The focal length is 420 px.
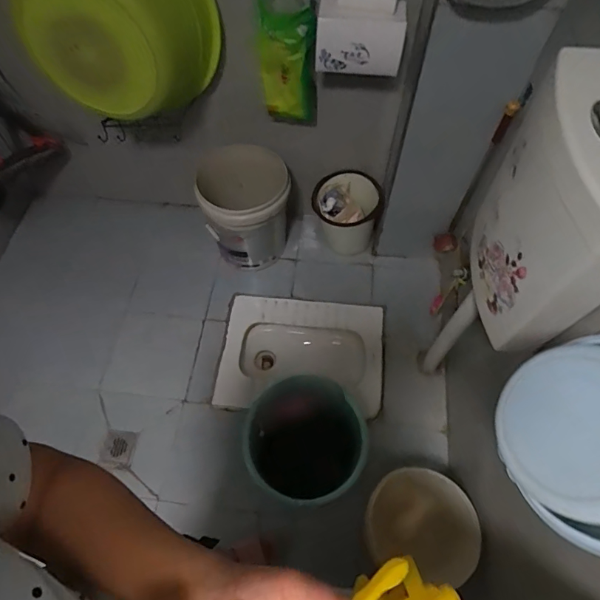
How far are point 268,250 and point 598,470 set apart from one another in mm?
1275

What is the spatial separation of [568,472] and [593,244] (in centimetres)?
28.9

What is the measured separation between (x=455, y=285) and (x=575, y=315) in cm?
62.5

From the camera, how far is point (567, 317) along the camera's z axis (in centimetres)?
67.8

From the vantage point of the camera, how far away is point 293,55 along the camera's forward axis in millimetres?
1132

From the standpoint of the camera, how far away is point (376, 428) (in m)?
1.377

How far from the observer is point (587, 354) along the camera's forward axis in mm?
446

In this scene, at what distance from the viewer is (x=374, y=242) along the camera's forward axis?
1.633m

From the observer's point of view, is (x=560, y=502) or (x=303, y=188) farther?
(x=303, y=188)

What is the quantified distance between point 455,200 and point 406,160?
9.33 inches

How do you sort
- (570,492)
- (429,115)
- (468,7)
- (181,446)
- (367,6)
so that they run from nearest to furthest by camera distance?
(570,492) → (468,7) → (367,6) → (429,115) → (181,446)

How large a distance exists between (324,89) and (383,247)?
648 millimetres

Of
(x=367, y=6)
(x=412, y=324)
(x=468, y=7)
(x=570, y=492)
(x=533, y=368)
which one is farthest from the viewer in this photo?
(x=412, y=324)

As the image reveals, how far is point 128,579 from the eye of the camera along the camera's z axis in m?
0.309

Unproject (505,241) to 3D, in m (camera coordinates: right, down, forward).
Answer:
(0.371, -0.105, 0.750)

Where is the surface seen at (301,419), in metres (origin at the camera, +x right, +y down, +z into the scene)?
(0.005, 0.319, 1.113)

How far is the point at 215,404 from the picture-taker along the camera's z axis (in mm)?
1378

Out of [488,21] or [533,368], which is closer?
[533,368]

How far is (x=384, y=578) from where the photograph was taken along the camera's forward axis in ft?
1.140

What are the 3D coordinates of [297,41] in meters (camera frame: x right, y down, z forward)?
(-0.007, -0.682, 1.096)

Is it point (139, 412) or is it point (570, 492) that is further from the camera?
point (139, 412)

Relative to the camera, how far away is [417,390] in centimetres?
139.2

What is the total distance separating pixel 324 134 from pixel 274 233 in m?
0.373
